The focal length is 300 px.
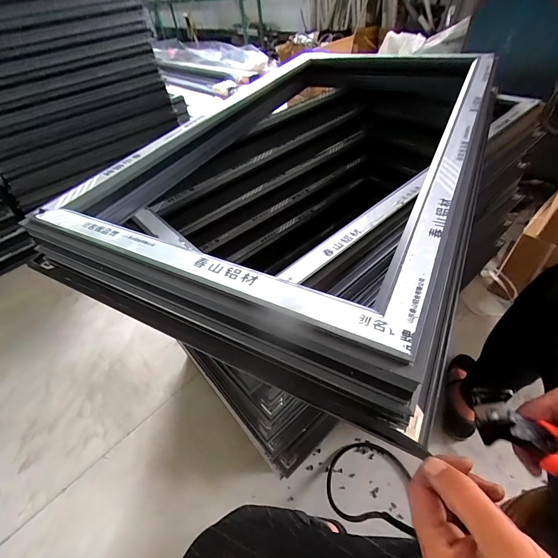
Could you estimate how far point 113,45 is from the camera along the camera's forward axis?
1.474m

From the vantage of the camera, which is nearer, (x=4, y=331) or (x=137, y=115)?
(x=4, y=331)

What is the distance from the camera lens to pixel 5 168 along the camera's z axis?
1571 mm

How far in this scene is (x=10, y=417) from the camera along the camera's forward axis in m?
0.961

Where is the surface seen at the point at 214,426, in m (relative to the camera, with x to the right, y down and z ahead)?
(-0.182, 0.420, 0.863)

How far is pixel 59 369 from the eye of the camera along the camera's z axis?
1066 mm

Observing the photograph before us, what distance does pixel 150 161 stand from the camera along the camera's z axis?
51.7 centimetres

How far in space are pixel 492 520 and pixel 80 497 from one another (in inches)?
38.36

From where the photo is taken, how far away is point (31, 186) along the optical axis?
1673 mm

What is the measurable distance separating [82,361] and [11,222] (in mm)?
799

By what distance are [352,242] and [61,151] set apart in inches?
74.10

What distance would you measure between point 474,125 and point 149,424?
1.034 m

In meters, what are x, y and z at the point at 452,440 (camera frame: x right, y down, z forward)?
(0.443, 0.412, 0.776)

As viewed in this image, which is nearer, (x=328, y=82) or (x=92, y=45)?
(x=328, y=82)

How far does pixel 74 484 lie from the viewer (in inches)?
31.74

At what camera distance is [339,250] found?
16.10 inches

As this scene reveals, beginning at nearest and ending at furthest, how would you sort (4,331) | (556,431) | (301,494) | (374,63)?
(556,431)
(301,494)
(374,63)
(4,331)

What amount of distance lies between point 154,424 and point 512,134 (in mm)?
1164

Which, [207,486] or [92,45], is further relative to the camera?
[92,45]

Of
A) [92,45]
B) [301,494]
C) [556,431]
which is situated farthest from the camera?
[92,45]

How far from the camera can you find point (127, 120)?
1632mm

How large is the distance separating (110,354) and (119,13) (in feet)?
4.858

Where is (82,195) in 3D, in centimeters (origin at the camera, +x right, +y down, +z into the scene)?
(-27.3, -11.6, 42.3)
